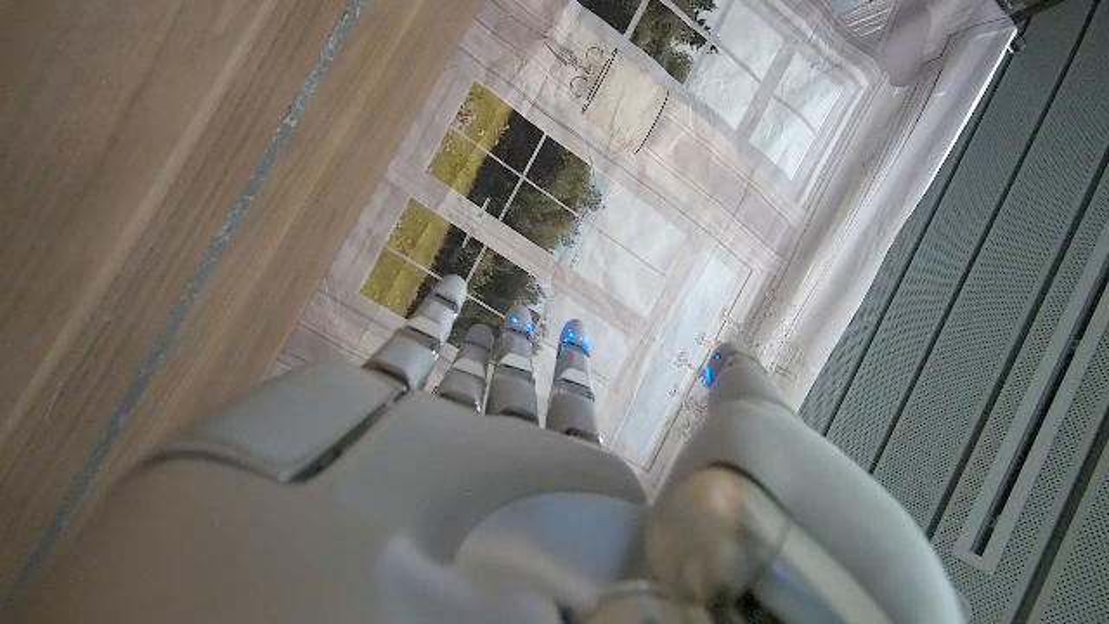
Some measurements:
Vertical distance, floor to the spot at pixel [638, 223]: 36.8 centimeters
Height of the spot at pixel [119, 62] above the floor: 0.0 centimeters
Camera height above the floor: 18.7 centimeters
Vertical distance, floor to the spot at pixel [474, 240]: 15.3 centimeters
